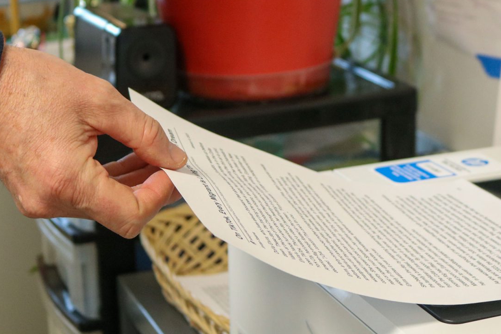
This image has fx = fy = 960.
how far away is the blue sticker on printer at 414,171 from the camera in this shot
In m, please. 0.918
